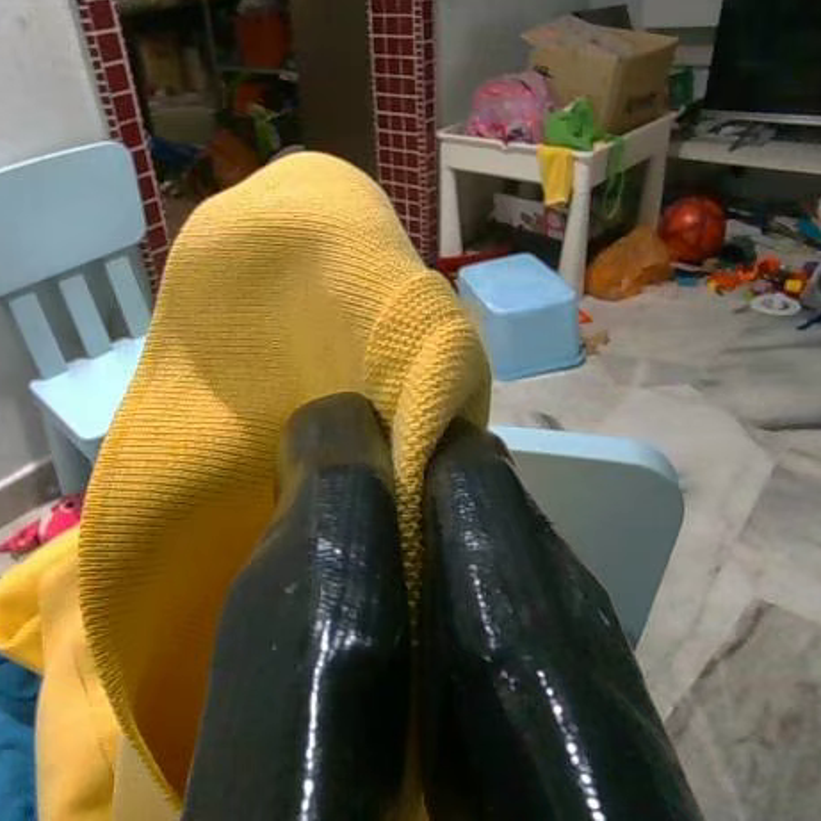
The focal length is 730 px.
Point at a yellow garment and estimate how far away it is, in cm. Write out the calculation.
Position in the image: (556, 161)
Endpoints: (555, 146), (555, 205)
Size in pixels = 205 - 146 = 59 px
Real size ≈ 12.8 cm
Distance from the camera = focal length × real size / size in pixels = 730 × 12.8 / 59 = 158.4 cm
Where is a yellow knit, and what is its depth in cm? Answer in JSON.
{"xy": [298, 296], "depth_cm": 10.5}
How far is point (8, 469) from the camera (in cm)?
125.8
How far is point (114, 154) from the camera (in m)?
1.170
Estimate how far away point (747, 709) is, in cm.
88.8
